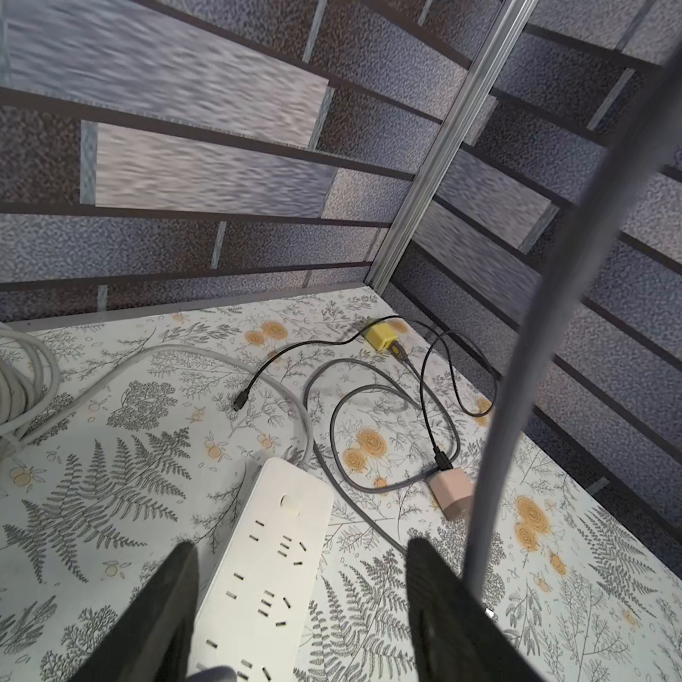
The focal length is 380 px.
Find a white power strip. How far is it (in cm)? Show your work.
Position in the image: (252, 616)
Edge pixels: (220, 561), (314, 583)
Apparent span = sqrt((314 - 220)**2 + (583 - 561)**2) = 97 px
Actual span ~ 7.4 cm
Distance from the camera = focal length * actual span / apparent span = 380 * 7.4 / 97 = 29.0 cm
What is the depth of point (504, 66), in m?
0.617
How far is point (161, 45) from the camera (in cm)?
36.3
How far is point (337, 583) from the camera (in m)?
0.332
